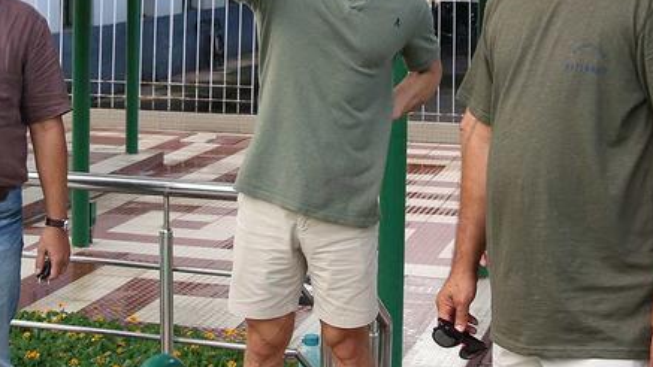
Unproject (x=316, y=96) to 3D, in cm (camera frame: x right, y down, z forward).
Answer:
(-3, -24, 376)

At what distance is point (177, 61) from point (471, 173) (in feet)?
56.4

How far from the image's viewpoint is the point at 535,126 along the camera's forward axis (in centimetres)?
293

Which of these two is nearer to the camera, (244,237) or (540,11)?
(540,11)

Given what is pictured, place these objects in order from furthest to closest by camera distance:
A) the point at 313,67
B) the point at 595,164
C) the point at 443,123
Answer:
the point at 443,123 > the point at 313,67 > the point at 595,164

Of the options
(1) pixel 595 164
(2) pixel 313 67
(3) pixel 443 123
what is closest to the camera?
(1) pixel 595 164

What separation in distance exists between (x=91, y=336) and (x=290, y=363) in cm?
83

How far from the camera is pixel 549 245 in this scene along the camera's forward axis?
2.94 metres

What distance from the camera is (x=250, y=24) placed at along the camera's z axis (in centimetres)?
2371

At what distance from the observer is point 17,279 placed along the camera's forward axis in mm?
4078

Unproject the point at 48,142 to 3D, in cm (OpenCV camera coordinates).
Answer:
(-81, -12, 398)

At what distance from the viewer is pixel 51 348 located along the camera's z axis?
540 cm

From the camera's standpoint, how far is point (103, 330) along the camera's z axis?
4783mm

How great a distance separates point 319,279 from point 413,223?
23.7 ft

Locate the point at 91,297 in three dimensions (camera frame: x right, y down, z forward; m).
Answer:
(-1.36, 0.66, 7.99)

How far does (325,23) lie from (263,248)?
0.66 meters

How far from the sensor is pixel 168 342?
4.63 metres

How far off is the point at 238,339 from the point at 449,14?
12066 millimetres

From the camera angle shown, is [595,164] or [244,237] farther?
[244,237]

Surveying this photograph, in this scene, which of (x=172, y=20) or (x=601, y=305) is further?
(x=172, y=20)

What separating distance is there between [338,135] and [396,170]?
160 centimetres

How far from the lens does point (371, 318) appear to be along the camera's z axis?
156 inches

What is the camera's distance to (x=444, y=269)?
9.25 m
